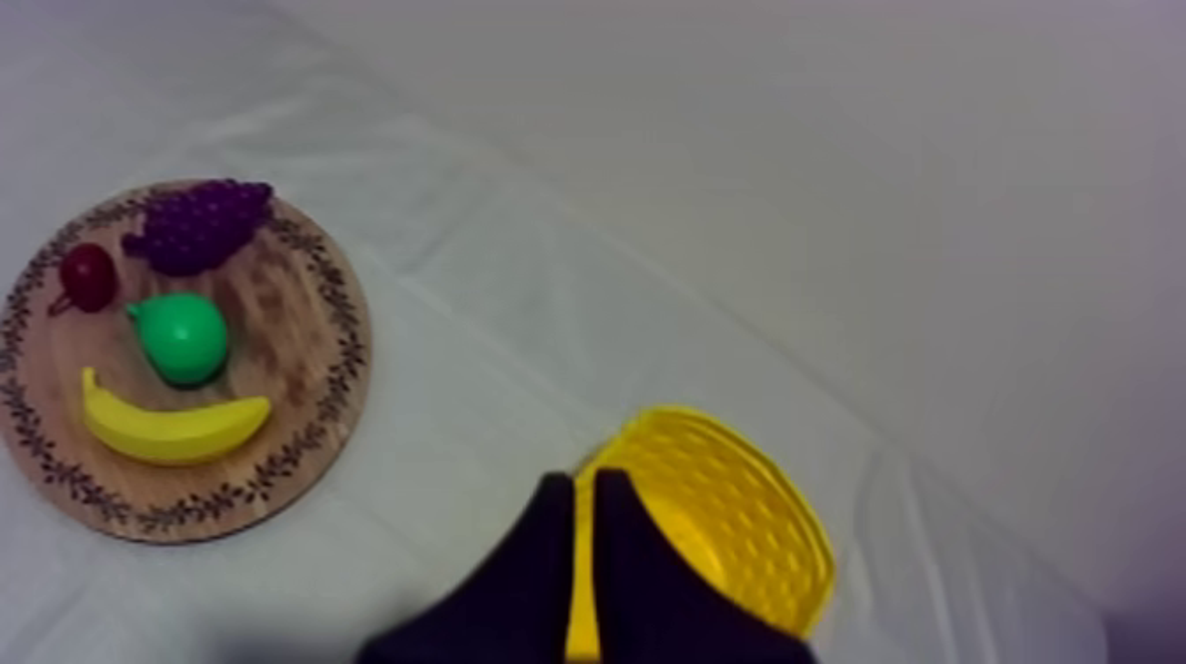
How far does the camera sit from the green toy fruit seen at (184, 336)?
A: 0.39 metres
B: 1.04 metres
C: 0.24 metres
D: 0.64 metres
A

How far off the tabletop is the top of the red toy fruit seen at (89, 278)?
0.04 metres

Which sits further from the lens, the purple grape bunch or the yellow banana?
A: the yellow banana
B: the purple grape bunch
B

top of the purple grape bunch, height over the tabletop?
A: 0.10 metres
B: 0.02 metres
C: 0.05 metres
C

